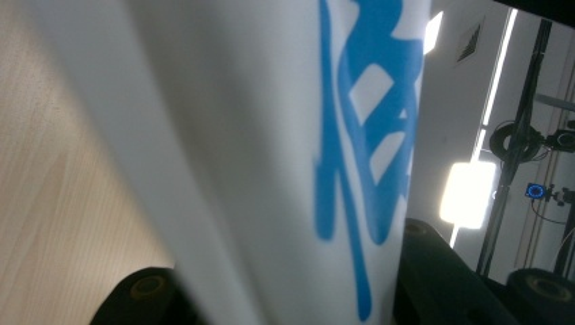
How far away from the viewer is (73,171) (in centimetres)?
19.4

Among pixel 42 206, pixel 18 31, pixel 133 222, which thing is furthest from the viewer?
pixel 133 222

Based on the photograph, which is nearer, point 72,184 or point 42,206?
point 42,206

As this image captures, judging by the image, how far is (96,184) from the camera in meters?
0.22

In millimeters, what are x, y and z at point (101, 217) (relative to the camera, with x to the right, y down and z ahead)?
(-153, 45, 241)

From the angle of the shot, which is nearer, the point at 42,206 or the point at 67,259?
the point at 42,206

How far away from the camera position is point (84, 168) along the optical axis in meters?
0.20

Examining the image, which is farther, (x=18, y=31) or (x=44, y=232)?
(x=44, y=232)

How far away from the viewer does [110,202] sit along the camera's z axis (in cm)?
25.1

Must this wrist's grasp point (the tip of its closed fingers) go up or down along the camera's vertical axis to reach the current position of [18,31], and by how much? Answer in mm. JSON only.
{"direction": "up", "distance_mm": 66}

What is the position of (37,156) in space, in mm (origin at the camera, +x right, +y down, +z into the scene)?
(-138, -3, 162)

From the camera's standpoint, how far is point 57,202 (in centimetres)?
18.6

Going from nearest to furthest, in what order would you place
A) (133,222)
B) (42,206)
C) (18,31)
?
(18,31), (42,206), (133,222)

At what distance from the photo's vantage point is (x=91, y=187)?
218mm

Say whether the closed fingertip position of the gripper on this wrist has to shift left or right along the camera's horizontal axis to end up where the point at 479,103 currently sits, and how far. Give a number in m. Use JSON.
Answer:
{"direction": "right", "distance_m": 1.299}

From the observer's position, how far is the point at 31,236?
17.2 cm

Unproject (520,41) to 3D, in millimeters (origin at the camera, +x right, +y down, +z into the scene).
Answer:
(1510, -786, 1895)

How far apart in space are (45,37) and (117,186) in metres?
0.14

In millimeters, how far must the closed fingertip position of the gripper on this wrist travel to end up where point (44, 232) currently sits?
177

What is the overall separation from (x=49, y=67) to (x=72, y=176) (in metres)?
0.07

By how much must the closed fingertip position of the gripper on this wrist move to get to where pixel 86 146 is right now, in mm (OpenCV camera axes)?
(-146, -17, 87)

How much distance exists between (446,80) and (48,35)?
2294 millimetres

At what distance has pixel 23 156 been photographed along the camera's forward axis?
15.2 centimetres

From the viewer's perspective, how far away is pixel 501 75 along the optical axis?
1.93 meters

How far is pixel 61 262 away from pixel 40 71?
13.3cm

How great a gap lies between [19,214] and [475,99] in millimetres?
2369

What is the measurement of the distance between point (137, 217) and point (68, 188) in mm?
128
